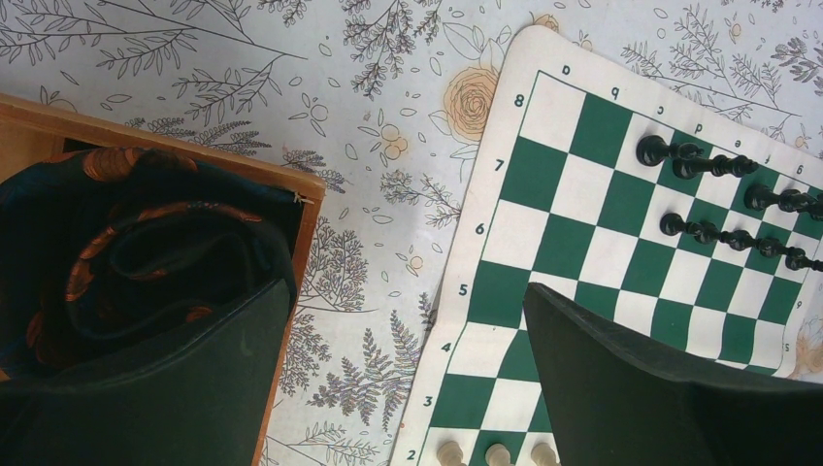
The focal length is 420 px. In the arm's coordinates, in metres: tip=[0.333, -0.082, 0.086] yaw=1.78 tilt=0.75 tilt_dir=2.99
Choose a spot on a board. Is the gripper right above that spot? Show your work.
Board: at (567, 204)
Going straight down, the gripper lands at: (362, 246)
Offset right in the image ≈ 0.127 m
Offset up in the image ≈ 0.020 m
Image right, in the arm's axes = (cos(yaw), sin(yaw)) = (cos(1.78), sin(1.78)) = (-0.208, 0.978)
Image up, in the arm's axes = (-sin(yaw), cos(yaw)) = (-0.978, -0.208)
Move = offset right × image right + offset up × image up = 0.127 × (-0.208, 0.978) + 0.020 × (-0.978, -0.208) = (-0.046, 0.120) m
Target = tip + move = (0.333, -0.082) + (-0.046, 0.120) = (0.287, 0.038) m
Distance to move = √((-0.046)² + 0.120²) = 0.129 m
Lined up (within 0.02 m)? 0.129 ≥ 0.02, so no
